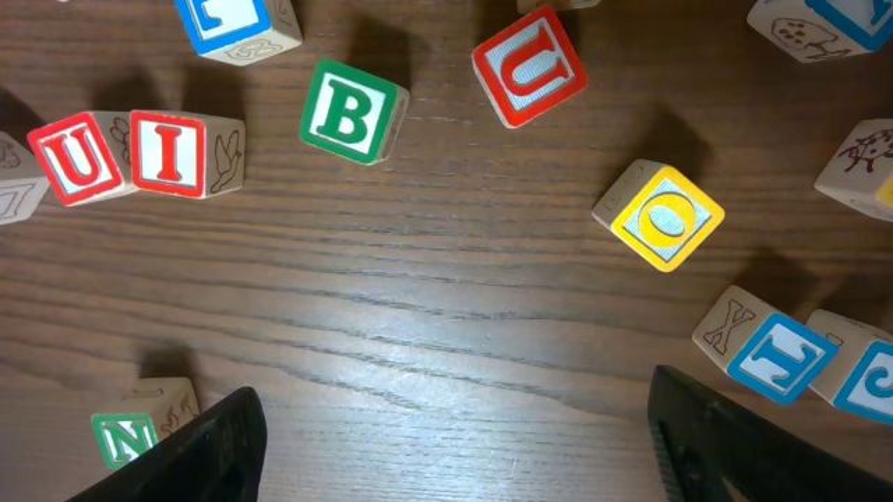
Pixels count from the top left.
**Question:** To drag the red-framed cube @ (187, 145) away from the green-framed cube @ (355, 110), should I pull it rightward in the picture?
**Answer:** No.

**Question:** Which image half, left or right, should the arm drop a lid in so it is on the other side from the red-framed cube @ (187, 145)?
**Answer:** Right.

